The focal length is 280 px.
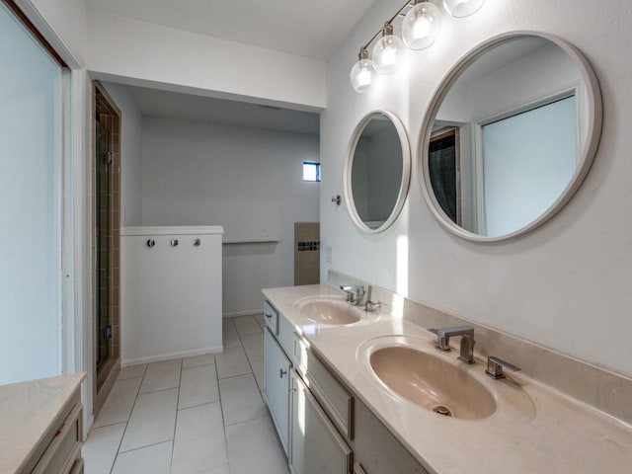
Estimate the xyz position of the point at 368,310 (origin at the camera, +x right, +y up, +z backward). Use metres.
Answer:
(0.29, -0.40, -1.50)

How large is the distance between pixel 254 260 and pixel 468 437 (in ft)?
11.4

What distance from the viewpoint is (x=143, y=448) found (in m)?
1.58

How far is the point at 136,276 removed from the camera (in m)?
2.53

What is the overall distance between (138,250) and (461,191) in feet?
8.62

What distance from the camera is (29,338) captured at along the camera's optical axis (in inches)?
59.1

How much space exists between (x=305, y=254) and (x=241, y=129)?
6.29 feet

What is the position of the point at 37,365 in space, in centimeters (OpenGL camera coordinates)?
(-155, -72, -155)

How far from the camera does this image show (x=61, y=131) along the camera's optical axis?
5.16 feet

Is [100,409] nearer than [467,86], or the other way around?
[467,86]

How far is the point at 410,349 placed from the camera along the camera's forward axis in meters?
1.05

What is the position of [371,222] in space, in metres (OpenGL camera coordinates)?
(0.34, 0.09, -1.68)

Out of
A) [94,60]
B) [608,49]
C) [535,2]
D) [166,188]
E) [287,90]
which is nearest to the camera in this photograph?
[608,49]

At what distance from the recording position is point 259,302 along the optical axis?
153 inches

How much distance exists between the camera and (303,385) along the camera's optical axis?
3.94ft

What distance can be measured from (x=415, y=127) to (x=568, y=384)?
3.59 feet

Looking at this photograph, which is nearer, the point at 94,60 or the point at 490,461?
the point at 490,461

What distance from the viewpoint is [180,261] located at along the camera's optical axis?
2660 mm

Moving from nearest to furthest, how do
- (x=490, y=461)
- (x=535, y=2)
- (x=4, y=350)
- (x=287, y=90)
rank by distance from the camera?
(x=490, y=461), (x=535, y=2), (x=4, y=350), (x=287, y=90)

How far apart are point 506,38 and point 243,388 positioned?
2.52m

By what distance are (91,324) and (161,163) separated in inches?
88.1

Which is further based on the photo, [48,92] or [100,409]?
[100,409]

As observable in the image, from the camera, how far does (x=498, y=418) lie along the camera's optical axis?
2.16ft
